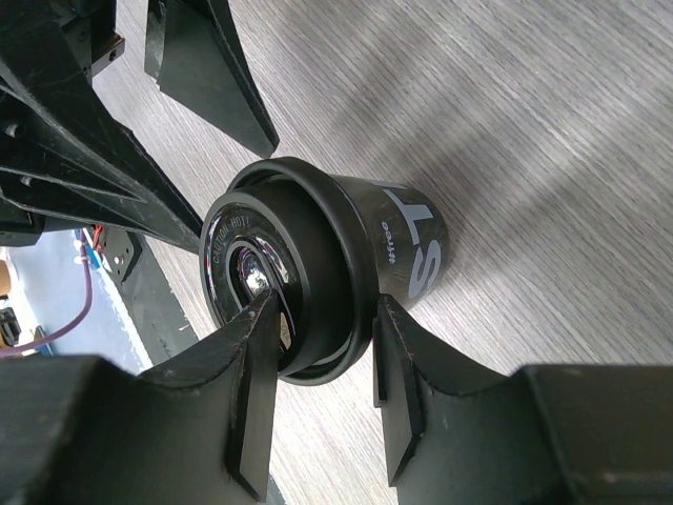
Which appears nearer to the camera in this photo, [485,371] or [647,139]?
[485,371]

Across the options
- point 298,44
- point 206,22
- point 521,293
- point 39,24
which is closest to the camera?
point 39,24

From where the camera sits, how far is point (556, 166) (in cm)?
17.7

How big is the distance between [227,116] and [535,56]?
0.15m

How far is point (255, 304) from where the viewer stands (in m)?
0.13

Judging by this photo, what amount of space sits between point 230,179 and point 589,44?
0.25 meters

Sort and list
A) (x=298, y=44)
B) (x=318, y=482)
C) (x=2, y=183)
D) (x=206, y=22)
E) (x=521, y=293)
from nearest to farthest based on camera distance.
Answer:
(x=2, y=183)
(x=206, y=22)
(x=521, y=293)
(x=298, y=44)
(x=318, y=482)

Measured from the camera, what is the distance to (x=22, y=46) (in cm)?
10.6

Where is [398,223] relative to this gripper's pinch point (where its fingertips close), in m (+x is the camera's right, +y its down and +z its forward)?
(0.026, -0.029, 0.012)

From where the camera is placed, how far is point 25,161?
0.475 ft

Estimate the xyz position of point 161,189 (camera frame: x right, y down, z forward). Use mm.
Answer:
(-67, -23, 155)

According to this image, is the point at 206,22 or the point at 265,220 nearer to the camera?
the point at 265,220

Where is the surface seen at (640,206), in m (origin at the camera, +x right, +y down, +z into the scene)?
(0.119, -0.018, 0.161)

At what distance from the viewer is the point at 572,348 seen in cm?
18.5

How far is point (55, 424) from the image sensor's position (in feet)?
0.11

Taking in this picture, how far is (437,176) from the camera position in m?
0.21

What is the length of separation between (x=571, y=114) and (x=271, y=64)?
7.42 inches

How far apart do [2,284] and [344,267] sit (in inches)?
35.76

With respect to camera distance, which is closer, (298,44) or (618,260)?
(618,260)

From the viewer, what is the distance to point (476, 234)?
0.20 metres

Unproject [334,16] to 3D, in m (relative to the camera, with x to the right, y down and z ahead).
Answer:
(-0.002, -0.136, 0.237)

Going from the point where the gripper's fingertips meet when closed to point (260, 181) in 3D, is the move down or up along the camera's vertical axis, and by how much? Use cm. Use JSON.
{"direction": "up", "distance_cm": 4.5}

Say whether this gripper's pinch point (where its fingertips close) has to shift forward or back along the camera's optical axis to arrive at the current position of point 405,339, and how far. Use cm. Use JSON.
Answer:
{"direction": "back", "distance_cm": 5.3}

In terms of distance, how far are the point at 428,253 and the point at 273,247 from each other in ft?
0.24

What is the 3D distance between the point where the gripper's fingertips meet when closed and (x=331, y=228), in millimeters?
29

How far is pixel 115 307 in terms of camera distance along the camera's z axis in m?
0.50

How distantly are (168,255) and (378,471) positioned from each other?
274 mm
